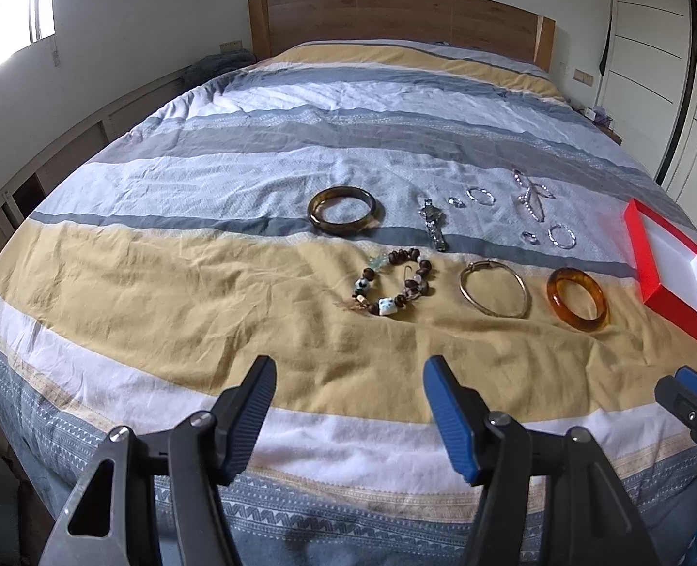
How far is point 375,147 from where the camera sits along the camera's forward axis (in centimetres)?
42.6

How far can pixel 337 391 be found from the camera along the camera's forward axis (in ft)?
0.622

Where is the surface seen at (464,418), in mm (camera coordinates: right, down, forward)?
(33, 39, 75)

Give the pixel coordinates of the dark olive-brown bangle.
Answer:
(343, 209)

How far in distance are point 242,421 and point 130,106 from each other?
178.3 cm

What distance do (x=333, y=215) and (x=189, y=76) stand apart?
184.2 centimetres

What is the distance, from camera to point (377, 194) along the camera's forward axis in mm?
338

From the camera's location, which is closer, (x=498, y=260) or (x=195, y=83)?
(x=498, y=260)

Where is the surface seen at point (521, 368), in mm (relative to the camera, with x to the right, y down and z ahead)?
(130, 64, 189)

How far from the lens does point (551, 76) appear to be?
124.3cm

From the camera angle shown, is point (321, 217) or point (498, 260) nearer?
point (498, 260)

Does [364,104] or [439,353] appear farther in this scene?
[364,104]

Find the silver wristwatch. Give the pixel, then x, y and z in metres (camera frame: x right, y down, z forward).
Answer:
[434, 223], at (0.091, -0.063, 0.302)

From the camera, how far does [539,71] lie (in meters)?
1.044

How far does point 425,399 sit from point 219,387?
146 millimetres

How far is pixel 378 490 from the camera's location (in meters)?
0.142

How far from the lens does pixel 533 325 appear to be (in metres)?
0.214

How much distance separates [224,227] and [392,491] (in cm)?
29.7

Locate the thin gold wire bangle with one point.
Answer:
[494,291]

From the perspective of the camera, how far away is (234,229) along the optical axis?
0.304 meters
